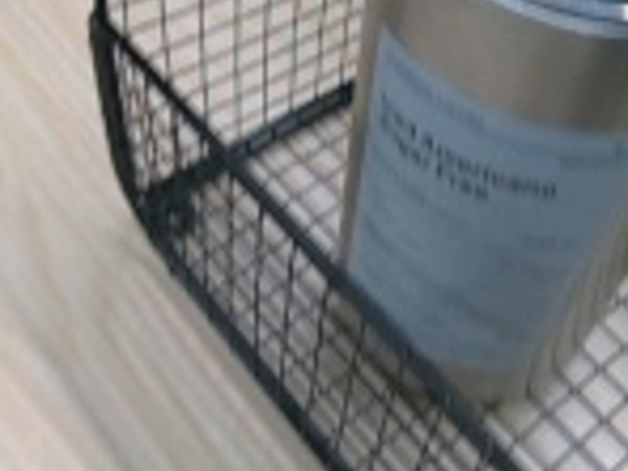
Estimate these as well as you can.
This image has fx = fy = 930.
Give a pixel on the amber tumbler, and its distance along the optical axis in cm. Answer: not in view
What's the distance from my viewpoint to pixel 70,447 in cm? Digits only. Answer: 29
